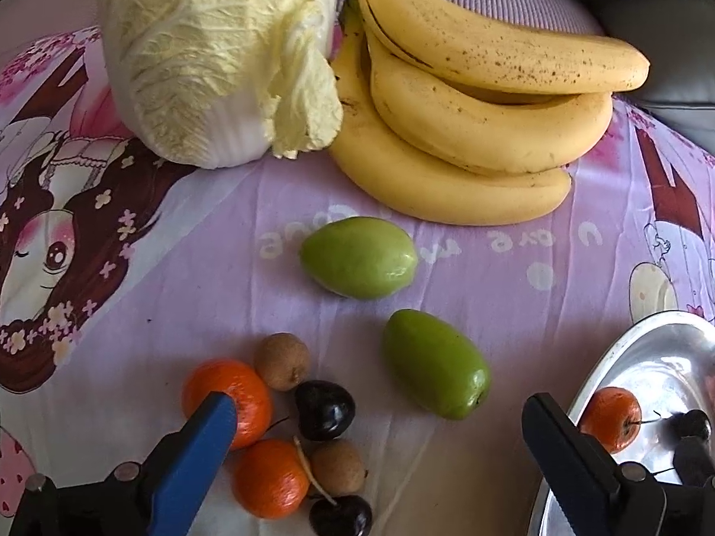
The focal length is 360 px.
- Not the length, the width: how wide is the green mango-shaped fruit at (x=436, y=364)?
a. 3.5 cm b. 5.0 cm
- a.
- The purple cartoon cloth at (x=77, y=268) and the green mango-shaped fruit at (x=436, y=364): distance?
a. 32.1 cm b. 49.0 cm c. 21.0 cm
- c.
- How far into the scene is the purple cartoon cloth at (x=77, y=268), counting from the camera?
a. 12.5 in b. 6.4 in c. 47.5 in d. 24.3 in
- b.
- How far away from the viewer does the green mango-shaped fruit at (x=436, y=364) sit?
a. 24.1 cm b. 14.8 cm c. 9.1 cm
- b.
